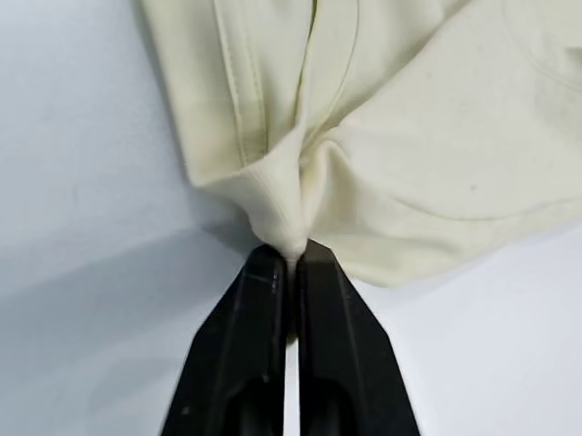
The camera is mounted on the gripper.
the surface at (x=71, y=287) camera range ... 0.08 m.
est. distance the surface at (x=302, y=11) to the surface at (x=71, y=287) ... 0.10 m.
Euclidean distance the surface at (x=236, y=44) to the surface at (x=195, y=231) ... 0.05 m.
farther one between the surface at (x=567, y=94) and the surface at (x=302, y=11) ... The surface at (x=567, y=94).
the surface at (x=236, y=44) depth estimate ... 0.08 m.
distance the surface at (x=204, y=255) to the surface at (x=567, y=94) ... 0.17 m.
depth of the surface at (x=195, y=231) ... 0.09 m.
